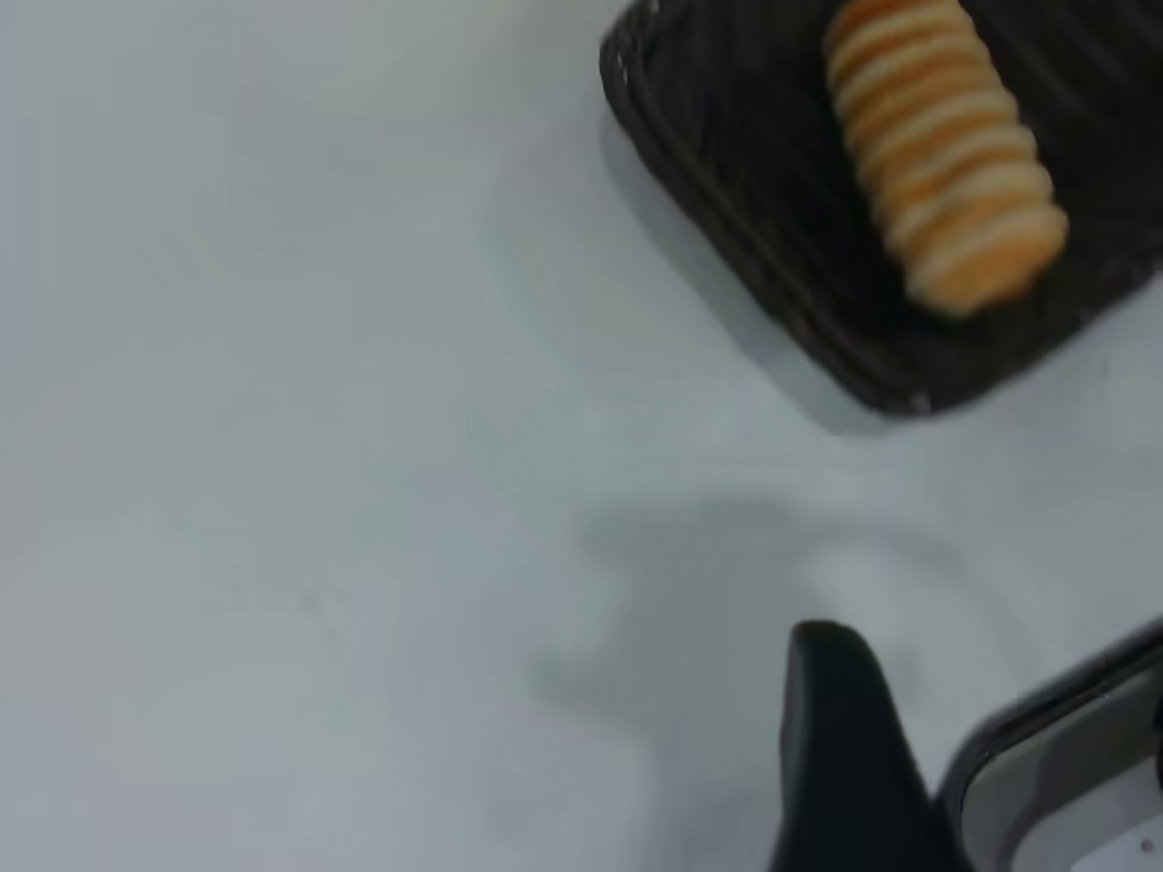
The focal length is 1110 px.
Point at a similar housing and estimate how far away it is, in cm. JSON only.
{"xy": [1074, 783], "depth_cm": 48.3}
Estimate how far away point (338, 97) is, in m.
0.54
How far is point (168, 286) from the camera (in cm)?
54.5
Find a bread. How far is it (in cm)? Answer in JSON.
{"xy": [945, 155], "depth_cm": 42.8}
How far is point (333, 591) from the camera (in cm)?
53.1
